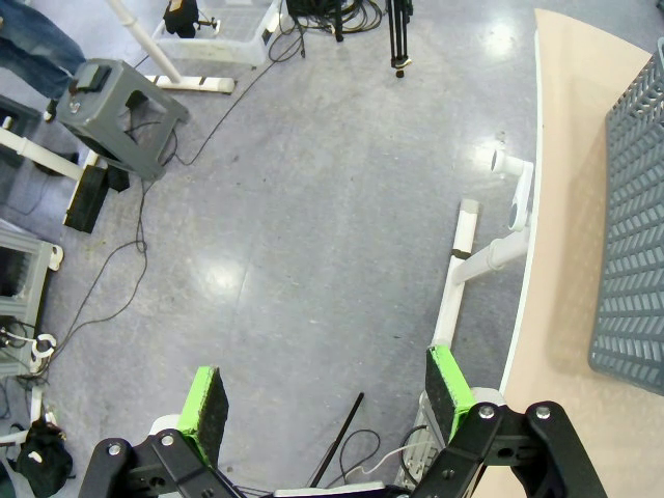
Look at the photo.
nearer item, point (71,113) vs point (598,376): point (598,376)
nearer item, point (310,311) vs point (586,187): point (586,187)
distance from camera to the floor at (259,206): 1.3 m
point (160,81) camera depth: 1.4 m
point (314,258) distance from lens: 1.2 m
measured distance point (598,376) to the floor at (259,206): 1.1 m
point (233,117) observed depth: 1.3 m
